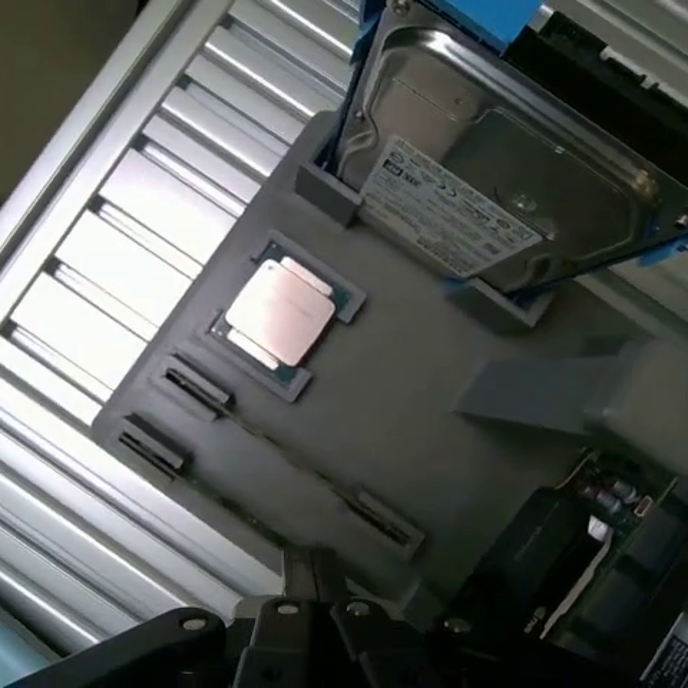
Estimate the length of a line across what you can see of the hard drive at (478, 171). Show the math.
Actual size ≈ 10.2 cm
Edges: (356, 87), (610, 263)
Size in the image = sqrt((610 - 356)^2 + (263 - 87)^2) = 309 px
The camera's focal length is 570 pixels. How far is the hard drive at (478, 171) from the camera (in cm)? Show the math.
Distance = focal length * actual size / size in the image = 570 * 10.2 / 309 = 18.8 cm
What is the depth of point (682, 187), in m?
0.138
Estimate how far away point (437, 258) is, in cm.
26.0
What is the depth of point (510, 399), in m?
0.230
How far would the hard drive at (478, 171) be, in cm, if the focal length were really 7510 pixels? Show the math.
Distance = focal length * actual size / size in the image = 7510 * 10.2 / 309 = 247.9 cm
